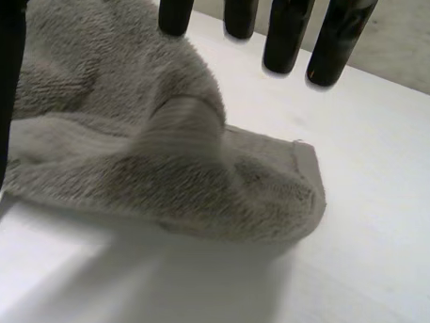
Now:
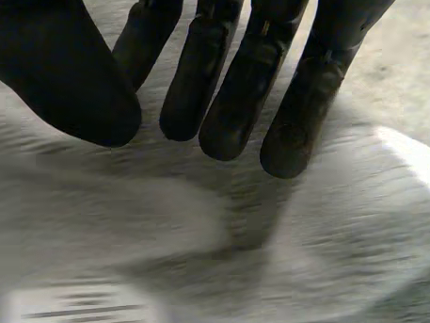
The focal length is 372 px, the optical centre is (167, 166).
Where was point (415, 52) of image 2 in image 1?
[405, 2]
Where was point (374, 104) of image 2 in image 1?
[369, 57]
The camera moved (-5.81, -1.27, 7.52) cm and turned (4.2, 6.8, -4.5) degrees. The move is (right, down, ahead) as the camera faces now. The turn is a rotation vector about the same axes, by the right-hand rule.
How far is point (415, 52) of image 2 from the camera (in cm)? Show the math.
Same point in image 1: (405, 2)
Lens distortion: small
Without the rotation = (405, 2) rotated by (-4.2, -6.8, 4.5) degrees = (352, 59)
Parallax in x = 352 - 415 = -63 px
Pixels from centre = 352 - 167 = 185 px
Depth = (focal length * move right - pixels from centre * move ahead) / parallax = (372 * (-5.81) - 185 * 7.52) / (-63) = (-2161.32 - 1391.2) / (-63) = -3552.52 / (-63) = 56.4 cm
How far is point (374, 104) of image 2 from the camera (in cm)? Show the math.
Same point in image 1: (369, 57)
Lens distortion: small
Without the rotation = (369, 57) rotated by (-4.2, -6.8, 4.5) degrees = (319, 104)
Parallax in x = 319 - 374 = -55 px
Pixels from centre = 319 - 167 = 152 px
Depth = (focal length * move right - pixels from centre * move ahead) / parallax = (372 * (-5.81) - 152 * 7.52) / (-55) = (-2161.32 - 1143.04) / (-55) = -3304.36 / (-55) = 60.1 cm
